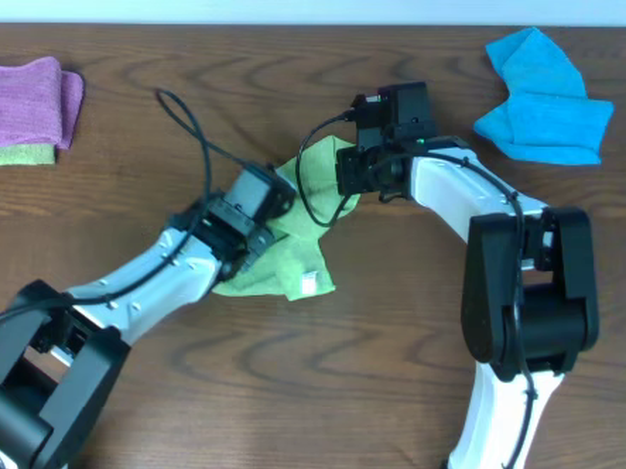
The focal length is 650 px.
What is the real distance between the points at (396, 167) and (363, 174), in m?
0.151
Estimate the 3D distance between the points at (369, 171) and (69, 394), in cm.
54.6
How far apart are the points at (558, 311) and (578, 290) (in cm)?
2.3
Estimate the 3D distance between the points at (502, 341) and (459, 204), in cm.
15.1
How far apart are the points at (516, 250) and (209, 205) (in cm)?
39.3
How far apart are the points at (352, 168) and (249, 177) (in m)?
0.258
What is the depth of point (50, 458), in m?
0.457
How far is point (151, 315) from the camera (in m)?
0.548
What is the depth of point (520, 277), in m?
0.524
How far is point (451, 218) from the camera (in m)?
0.643
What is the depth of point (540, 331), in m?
0.527
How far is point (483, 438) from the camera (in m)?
0.617
